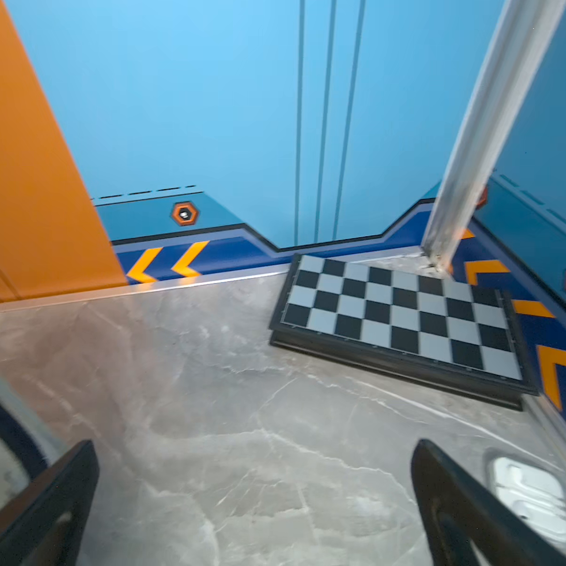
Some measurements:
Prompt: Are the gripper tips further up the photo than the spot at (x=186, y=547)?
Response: Yes.

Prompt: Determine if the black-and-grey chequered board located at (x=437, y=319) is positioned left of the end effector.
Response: No.

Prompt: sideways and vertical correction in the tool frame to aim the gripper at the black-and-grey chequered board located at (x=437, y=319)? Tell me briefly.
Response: It's 24.9 cm right and 15.4 cm down.

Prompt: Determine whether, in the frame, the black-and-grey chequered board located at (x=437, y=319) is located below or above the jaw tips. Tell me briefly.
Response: In the frame, the black-and-grey chequered board located at (x=437, y=319) is above the jaw tips.

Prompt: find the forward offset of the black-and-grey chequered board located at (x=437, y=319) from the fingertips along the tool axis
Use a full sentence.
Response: The black-and-grey chequered board located at (x=437, y=319) lies ahead of the gripper tips, along the gripper axis, by 30.4 cm.

